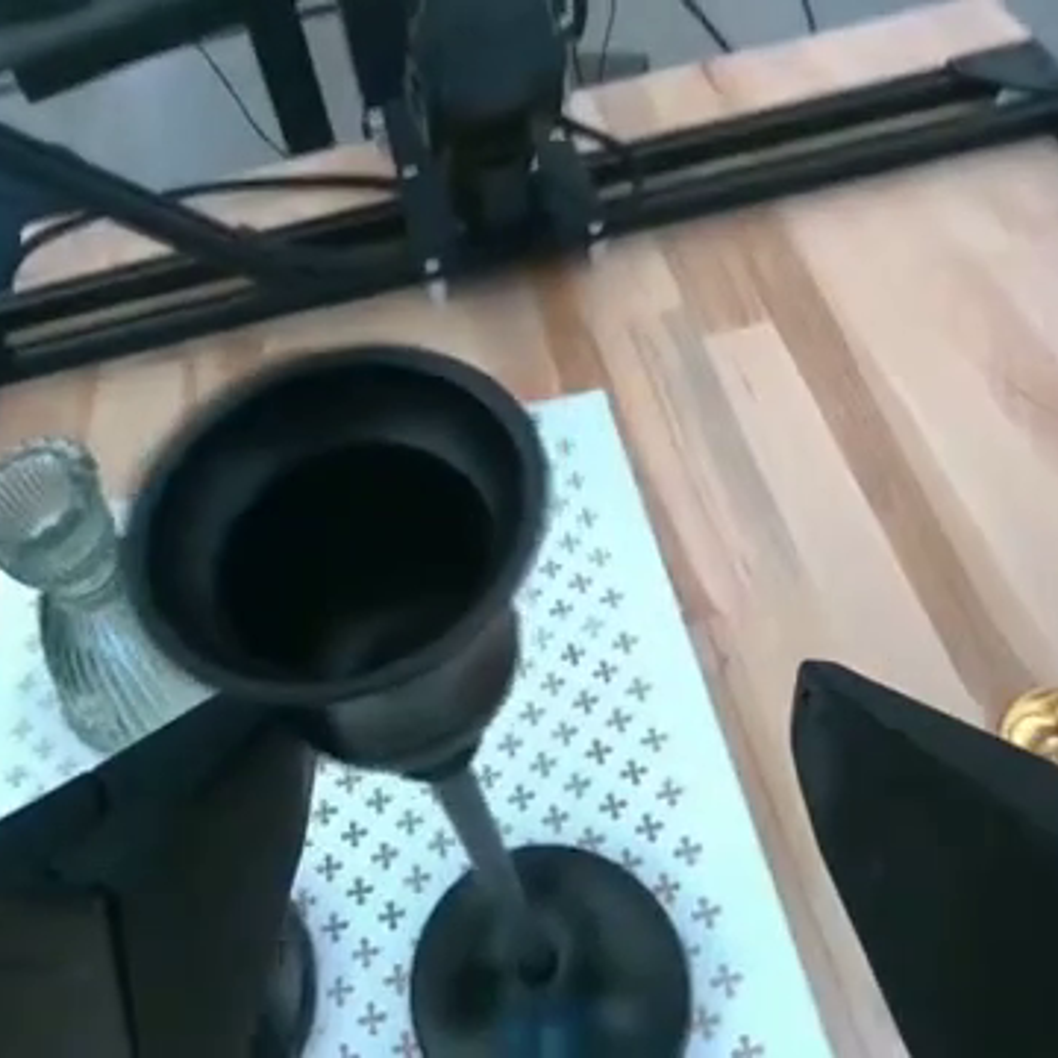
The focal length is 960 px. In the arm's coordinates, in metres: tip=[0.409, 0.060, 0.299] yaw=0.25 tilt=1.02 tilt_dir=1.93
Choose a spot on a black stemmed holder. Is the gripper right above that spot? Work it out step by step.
Black stemmed holder: at (556, 953)
Where the gripper would land: (613, 979)
Gap right in the image ≈ -0.012 m
Gap up in the image ≈ 0.004 m
Image right, in the arm's axes = (cos(yaw), sin(yaw)) = (cos(0.25), sin(0.25)) = (0.969, 0.247)
Image up, in the arm's axes = (-sin(yaw), cos(yaw)) = (-0.247, 0.969)
Move = gap right · image right + gap up · image up = -0.012 · (0.969, 0.247) + 0.004 · (-0.247, 0.969) = (-0.013, 0.001) m
Goal = tip + move = (0.409, 0.060) + (-0.013, 0.001) = (0.396, 0.061) m
Distance to move = √((-0.013)² + 0.001²) = 0.013 m
Lined up (within 0.02 m)? 0.013 < 0.02, so yes
